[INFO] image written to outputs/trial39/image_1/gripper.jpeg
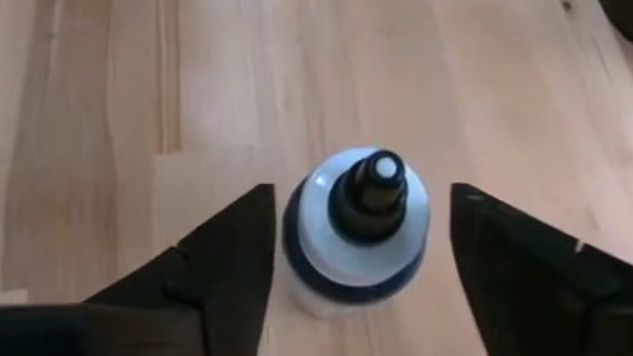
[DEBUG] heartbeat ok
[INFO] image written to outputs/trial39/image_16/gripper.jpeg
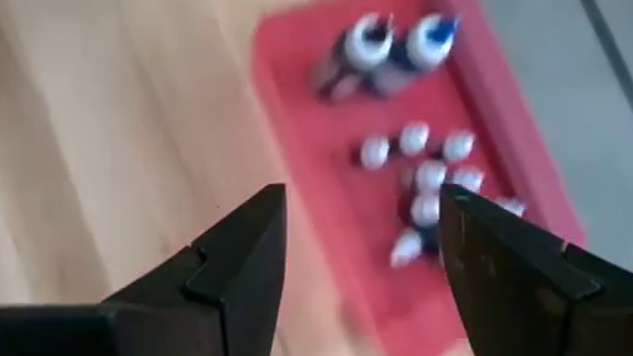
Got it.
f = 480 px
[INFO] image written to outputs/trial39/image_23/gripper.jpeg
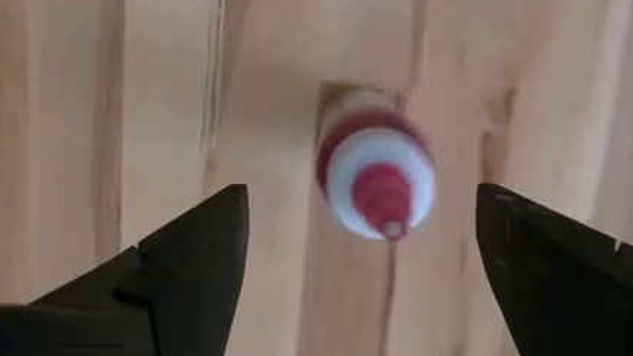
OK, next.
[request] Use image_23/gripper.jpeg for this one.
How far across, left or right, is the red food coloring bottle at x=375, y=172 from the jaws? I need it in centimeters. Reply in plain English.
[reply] I'd say 0.2 centimetres right.
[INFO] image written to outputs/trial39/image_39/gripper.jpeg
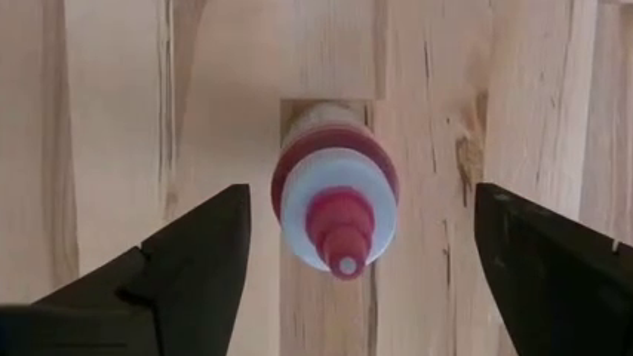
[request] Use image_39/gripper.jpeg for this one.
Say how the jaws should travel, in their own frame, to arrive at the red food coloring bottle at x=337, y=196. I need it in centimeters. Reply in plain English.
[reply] Shift 0.8 centimetres left, 0.4 centimetres up and 0.5 centimetres back.
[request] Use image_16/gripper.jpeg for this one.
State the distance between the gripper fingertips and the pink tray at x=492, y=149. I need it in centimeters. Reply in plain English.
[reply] Around 33.8 centimetres to the pink tray at x=492, y=149.
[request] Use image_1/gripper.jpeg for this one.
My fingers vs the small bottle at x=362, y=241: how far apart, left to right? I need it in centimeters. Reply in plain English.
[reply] I'd say 0.3 centimetres left.
